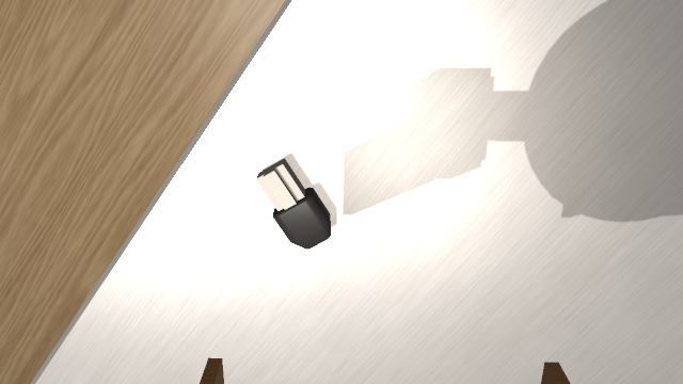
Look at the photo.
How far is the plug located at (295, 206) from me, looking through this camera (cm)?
20.5
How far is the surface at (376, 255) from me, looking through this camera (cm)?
22.7
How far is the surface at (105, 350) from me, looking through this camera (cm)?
24.5
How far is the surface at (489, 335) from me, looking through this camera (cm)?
24.1
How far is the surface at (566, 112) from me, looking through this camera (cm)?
20.4
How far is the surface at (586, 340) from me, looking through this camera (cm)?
24.3
